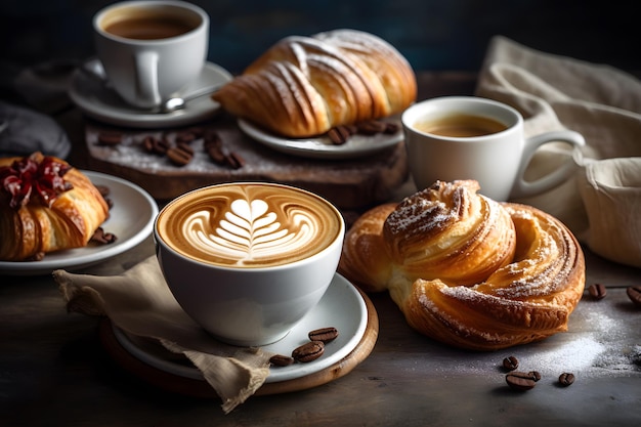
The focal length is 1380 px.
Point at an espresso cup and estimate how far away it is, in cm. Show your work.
Position in the image: (248, 256)
Opposite edges: (160, 260), (340, 254)
Span in the image = √((340 − 160)² + (260 − 254)²) = 180 px
Real span ≈ 9.7 cm
Depth = focal length × real span ÷ span in the image = 1380 × 9.7 ÷ 180 = 74.4 cm
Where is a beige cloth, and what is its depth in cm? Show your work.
Position in the image: (166, 326)
Opposite edges: (55, 270), (262, 383)
Span in the image = √((262 − 55)² + (383 − 270)²) = 236 px
Real span ≈ 13.2 cm
Depth = focal length × real span ÷ span in the image = 1380 × 13.2 ÷ 236 = 77.2 cm
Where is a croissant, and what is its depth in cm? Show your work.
Position in the image: (468, 266)
Opposite edges: (345, 238), (581, 291)
Span in the image = √((581 − 345)² + (291 − 238)²) = 242 px
Real span ≈ 14.2 cm
Depth = focal length × real span ÷ span in the image = 1380 × 14.2 ÷ 242 = 81.0 cm
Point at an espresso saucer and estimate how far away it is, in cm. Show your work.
Position in the image: (288, 378)
Opposite edges: (116, 359), (376, 331)
Span in the image = √((376 − 116)² + (359 − 331)²) = 262 px
Real span ≈ 14.5 cm
Depth = focal length × real span ÷ span in the image = 1380 × 14.5 ÷ 262 = 76.4 cm
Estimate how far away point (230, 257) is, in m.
0.735
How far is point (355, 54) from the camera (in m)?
1.056
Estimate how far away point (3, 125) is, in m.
1.001
